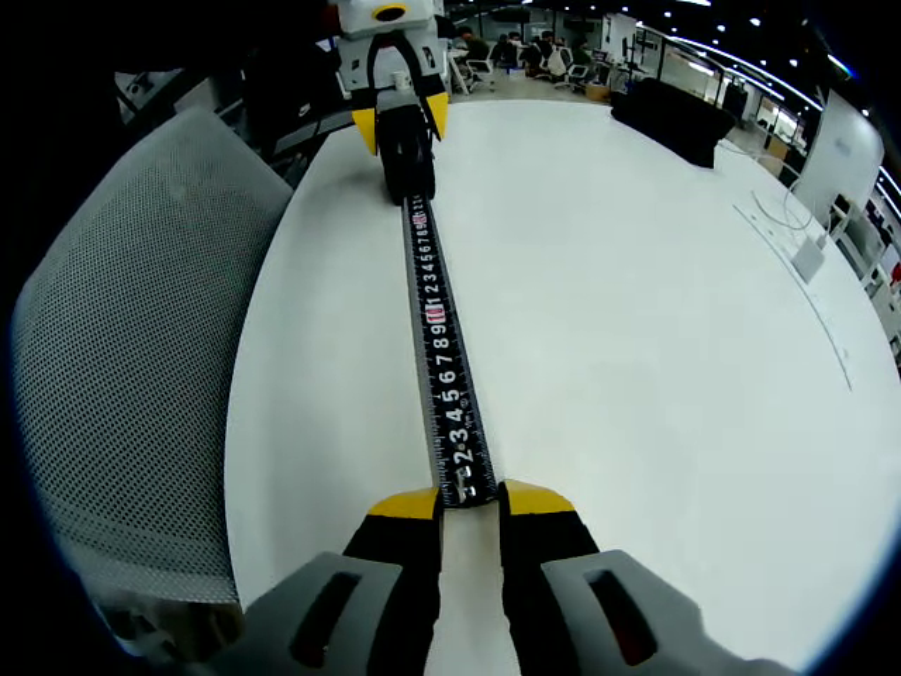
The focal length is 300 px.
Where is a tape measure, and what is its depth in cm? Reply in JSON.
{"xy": [468, 485], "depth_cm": 11.9}
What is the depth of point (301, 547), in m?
0.114
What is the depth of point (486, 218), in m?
0.228
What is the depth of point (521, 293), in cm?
18.5
